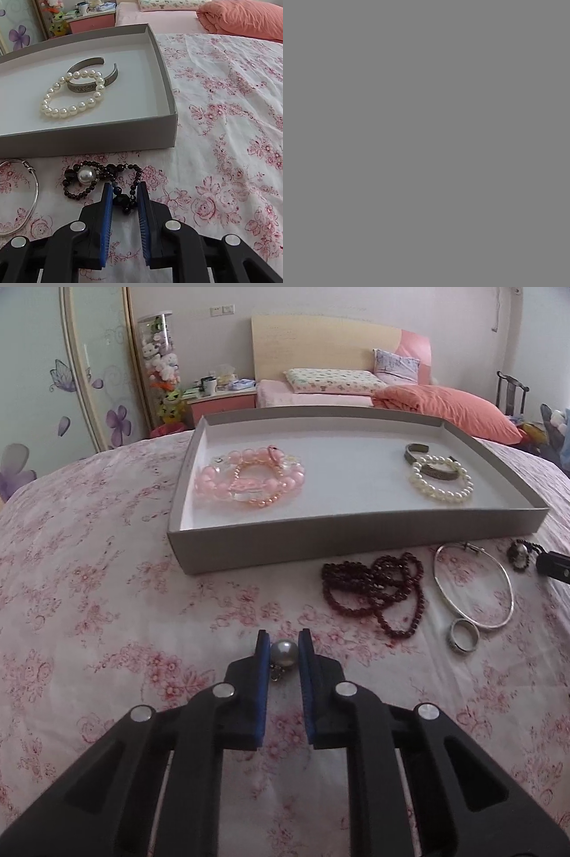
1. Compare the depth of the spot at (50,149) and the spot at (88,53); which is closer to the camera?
The spot at (50,149).
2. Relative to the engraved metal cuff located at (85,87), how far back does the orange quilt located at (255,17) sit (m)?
0.545 m.
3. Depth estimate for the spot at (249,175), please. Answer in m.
0.128 m.
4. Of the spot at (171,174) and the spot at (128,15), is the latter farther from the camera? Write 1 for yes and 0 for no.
1
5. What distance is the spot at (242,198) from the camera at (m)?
0.118 m.
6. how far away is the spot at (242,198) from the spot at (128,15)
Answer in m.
1.598 m.
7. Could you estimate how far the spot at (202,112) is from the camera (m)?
0.173 m.
